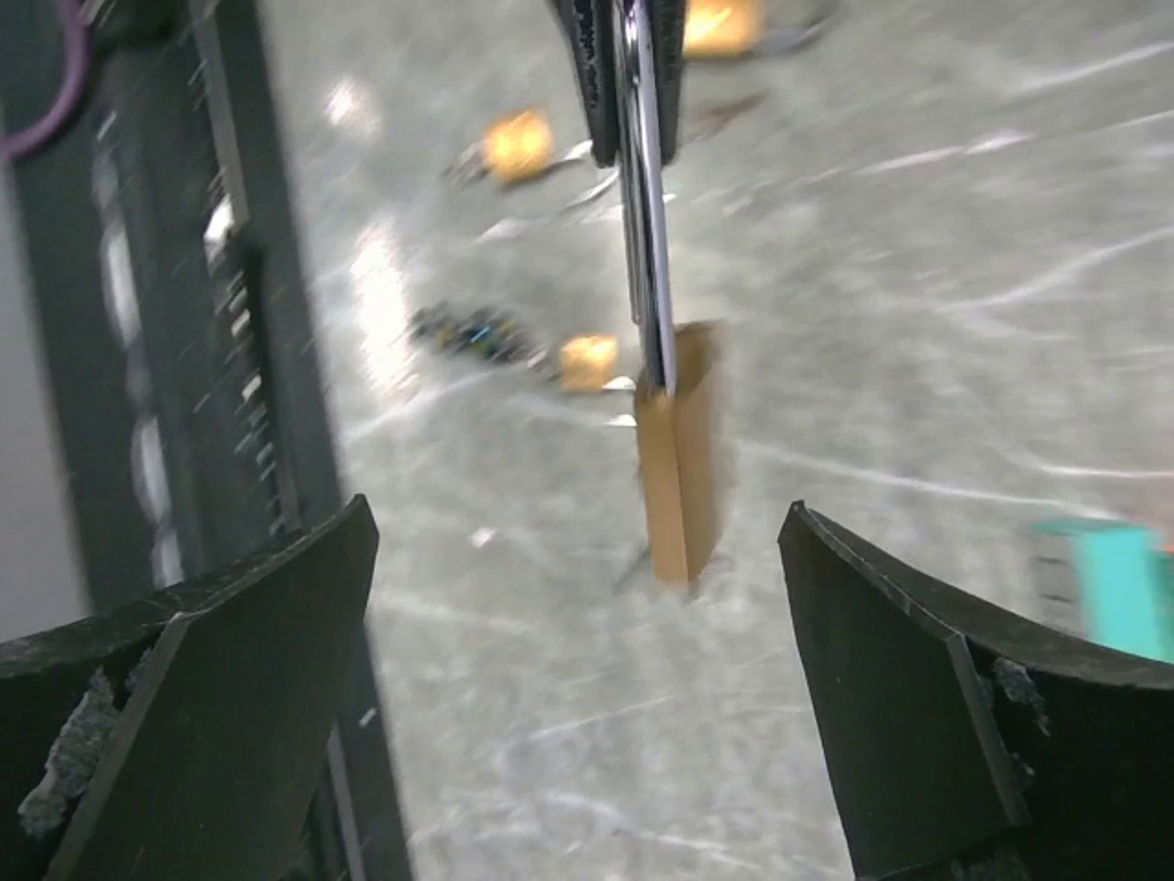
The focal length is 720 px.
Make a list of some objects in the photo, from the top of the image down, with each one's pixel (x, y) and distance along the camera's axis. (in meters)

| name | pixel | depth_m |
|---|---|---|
| yellow plastic part | [518, 147] | 0.411 |
| teal box | [1105, 582] | 0.372 |

